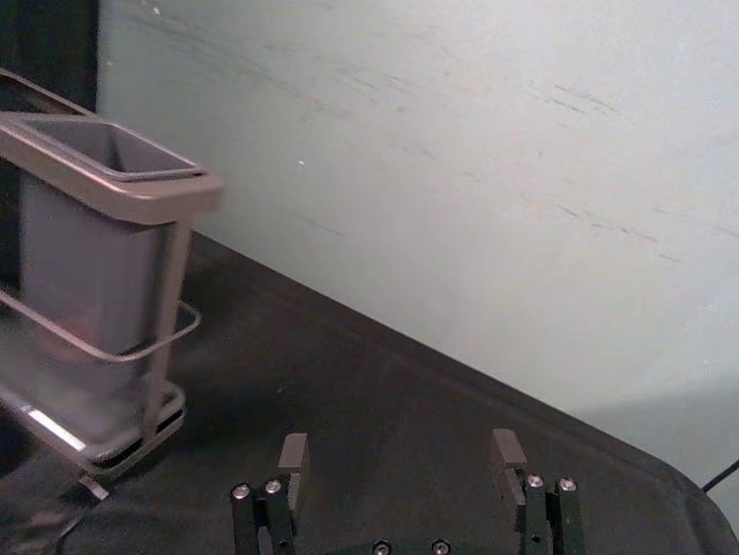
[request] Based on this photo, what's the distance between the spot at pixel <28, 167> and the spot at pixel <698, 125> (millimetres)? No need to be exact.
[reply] 700 millimeters
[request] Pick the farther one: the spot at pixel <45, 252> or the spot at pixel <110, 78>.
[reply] the spot at pixel <110, 78>
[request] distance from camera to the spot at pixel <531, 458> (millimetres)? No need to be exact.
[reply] 369 millimeters
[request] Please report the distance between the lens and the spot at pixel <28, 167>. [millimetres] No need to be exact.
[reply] 180 millimeters
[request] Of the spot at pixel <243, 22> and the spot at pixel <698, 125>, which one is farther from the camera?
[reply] the spot at pixel <243, 22>
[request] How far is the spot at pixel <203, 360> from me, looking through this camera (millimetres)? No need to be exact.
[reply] 346 millimeters
